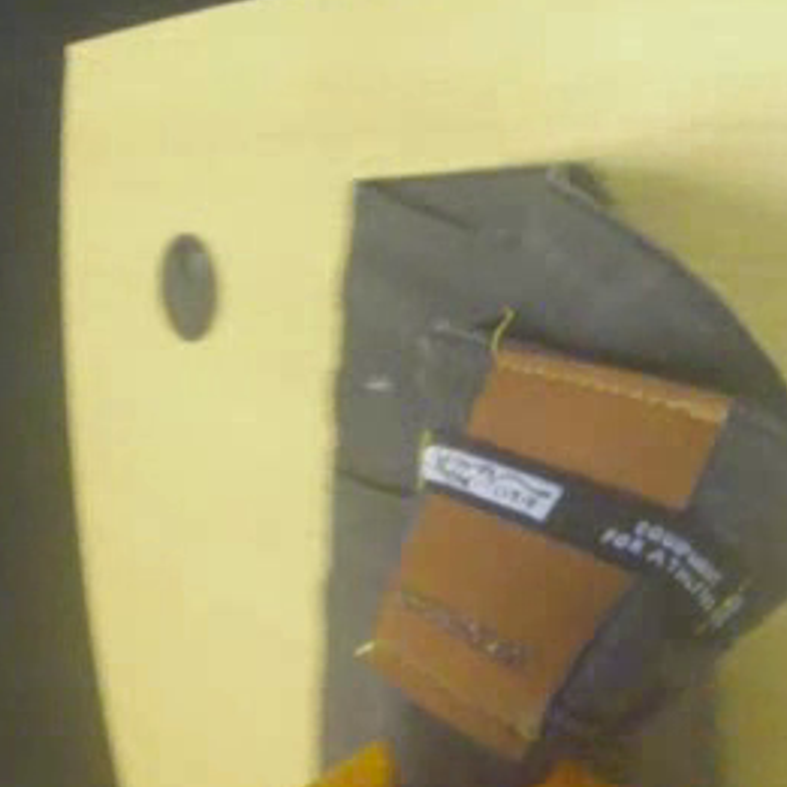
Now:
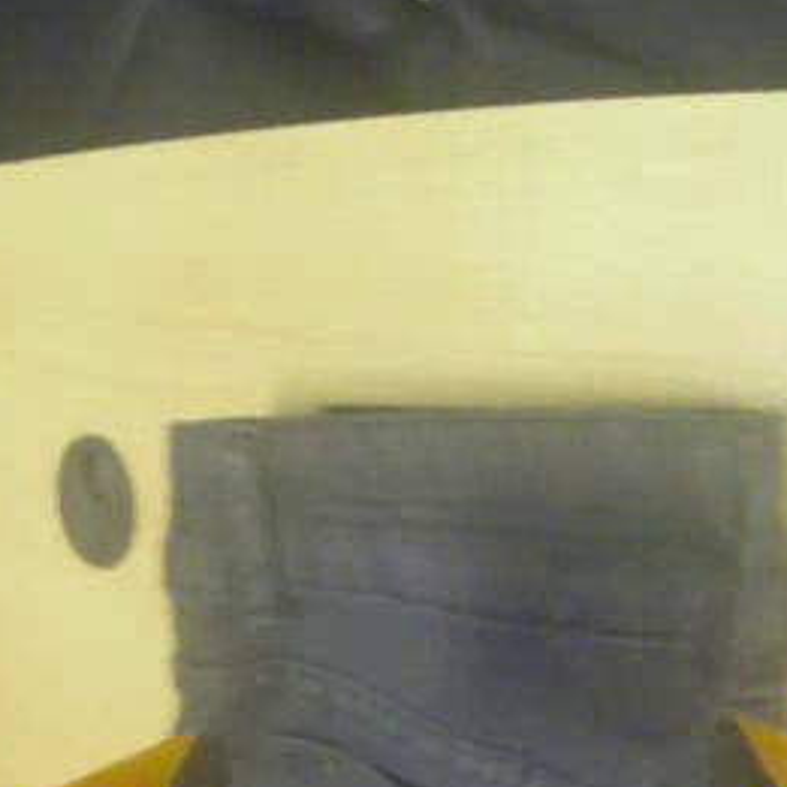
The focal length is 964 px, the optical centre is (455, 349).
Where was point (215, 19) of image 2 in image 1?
out of view
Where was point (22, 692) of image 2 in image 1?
[139, 457]
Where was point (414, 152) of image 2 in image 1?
[411, 1]
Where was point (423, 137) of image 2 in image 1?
out of view
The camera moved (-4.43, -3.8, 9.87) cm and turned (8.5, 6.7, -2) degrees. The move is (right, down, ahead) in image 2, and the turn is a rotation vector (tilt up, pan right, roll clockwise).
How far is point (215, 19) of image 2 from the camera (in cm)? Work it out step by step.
Match in image 1: out of view, so can't triangulate
Depth by eye ~ 68.8 cm
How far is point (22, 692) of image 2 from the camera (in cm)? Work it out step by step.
Match in image 1: (139, 457)
Lens distortion: too large to triangulate
Depth by eye ~ 36.9 cm
